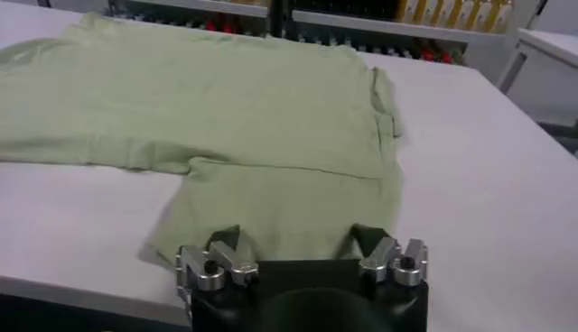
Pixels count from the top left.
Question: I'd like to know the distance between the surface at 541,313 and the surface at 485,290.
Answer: It comes to 40 millimeters.

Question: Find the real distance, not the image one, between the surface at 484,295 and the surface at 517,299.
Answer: Approximately 27 millimeters.

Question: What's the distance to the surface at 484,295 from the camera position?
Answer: 242 millimeters or so.

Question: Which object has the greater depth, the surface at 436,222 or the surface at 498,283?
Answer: Looks like the surface at 436,222.

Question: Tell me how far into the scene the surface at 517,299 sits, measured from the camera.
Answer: Roughly 242 millimeters.

